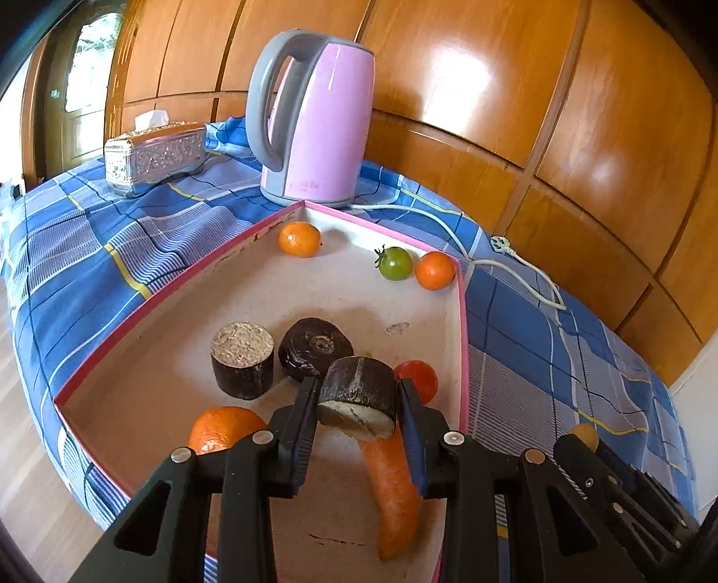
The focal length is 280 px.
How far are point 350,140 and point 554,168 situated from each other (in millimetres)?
364

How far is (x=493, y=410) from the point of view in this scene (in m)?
0.18

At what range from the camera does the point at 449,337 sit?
0.21m

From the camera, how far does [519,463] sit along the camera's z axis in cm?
6.3

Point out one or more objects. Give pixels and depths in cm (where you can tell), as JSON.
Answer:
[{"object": "carrot", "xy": [395, 489], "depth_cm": 10.3}, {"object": "silver tissue box", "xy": [152, 157], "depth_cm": 28.3}, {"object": "green tomato", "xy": [395, 263], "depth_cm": 24.4}, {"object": "red tomato", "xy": [417, 374]}, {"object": "pink-rimmed tray", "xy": [148, 309], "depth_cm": 12.7}, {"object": "pink kettle", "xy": [313, 125], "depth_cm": 27.0}]

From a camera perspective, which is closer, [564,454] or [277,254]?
[564,454]

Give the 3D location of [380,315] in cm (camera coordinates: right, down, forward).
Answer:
(1.9, 0.2, 22.0)

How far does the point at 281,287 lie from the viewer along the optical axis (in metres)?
0.21

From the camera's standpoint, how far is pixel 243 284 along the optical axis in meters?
0.20

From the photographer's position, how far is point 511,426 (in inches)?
6.85

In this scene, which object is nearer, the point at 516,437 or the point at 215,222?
the point at 516,437

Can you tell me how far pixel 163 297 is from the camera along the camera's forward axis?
0.14 meters

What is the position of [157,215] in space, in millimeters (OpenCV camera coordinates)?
(-241, -117, 254)

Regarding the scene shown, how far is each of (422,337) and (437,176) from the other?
374mm

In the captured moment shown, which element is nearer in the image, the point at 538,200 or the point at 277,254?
the point at 277,254

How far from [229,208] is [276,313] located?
7.80 inches

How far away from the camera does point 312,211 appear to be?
291mm

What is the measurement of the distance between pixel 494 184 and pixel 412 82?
24.2 centimetres
